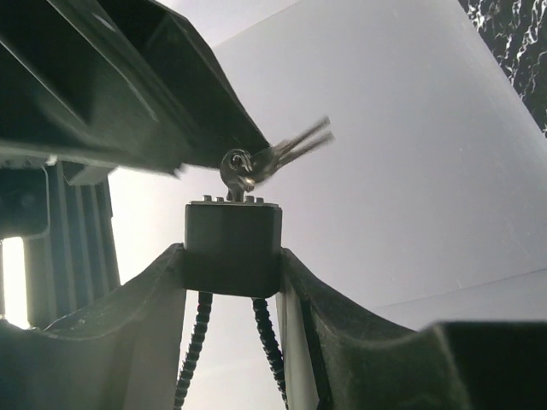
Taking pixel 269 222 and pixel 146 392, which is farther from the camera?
pixel 269 222

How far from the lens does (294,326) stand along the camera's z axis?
3.64 inches

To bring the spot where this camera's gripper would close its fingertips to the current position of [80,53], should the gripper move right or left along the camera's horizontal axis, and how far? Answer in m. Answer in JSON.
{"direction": "left", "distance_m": 0.039}

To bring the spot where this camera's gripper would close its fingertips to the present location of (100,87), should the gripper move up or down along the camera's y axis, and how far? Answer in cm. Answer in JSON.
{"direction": "up", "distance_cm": 5.3}

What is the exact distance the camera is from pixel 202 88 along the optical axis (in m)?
0.139

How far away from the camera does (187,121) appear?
0.108 meters

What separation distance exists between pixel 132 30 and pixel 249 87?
85.6 centimetres

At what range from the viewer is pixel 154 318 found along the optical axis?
7.9cm

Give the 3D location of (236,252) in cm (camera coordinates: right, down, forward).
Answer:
(-1.3, 1.6, 12.8)

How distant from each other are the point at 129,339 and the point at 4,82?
10.5 cm

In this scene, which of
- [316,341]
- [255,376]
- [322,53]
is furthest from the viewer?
[322,53]

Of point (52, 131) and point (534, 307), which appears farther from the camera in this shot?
point (534, 307)

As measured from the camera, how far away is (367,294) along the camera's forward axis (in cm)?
76.1

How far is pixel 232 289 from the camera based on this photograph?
0.419 ft

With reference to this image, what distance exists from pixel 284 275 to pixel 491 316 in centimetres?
71.7

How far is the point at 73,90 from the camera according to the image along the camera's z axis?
0.347ft

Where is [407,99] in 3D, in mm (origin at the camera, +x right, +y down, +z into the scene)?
(287, -228, 830)

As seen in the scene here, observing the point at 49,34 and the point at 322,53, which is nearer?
the point at 49,34

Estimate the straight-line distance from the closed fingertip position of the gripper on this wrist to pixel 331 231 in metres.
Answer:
0.679

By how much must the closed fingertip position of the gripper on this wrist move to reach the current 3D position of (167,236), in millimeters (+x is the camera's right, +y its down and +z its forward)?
(-257, 62, 789)

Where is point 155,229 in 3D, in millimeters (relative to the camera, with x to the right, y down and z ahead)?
(-314, 64, 954)

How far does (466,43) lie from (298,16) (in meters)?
0.398

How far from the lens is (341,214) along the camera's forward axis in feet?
2.668

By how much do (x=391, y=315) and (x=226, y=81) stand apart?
701mm

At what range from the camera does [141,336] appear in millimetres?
68

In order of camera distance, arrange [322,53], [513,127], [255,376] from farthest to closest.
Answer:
[322,53]
[255,376]
[513,127]
